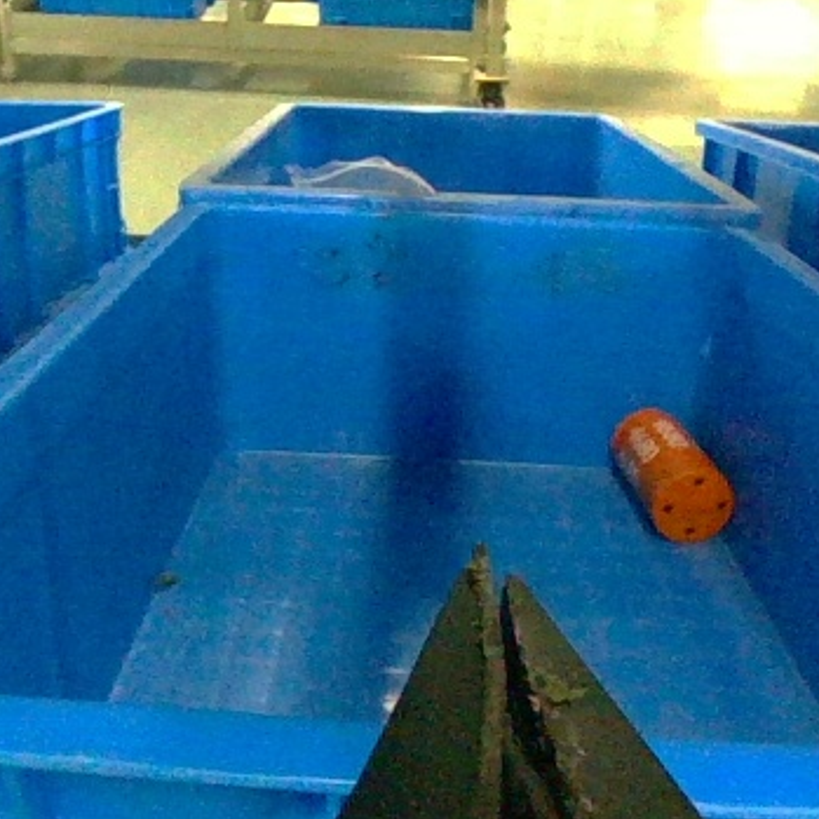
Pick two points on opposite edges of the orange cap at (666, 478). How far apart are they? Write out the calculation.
Physical size ≈ 3.9 cm
Edge pixels: (641, 494), (705, 455)
Size in pixels = sqrt((705 - 641)^2 + (494 - 455)^2) = 75 px
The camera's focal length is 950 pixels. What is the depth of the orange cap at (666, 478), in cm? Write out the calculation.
Distance from the camera = focal length * physical size / size in pixels = 950 * 3.9 / 75 = 49.4 cm
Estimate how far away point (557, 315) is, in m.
0.543
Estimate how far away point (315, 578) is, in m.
0.473
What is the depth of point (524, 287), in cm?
53.9
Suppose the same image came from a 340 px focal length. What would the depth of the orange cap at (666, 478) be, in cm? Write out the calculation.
Distance from the camera = focal length * physical size / size in pixels = 340 * 3.9 / 75 = 17.7 cm
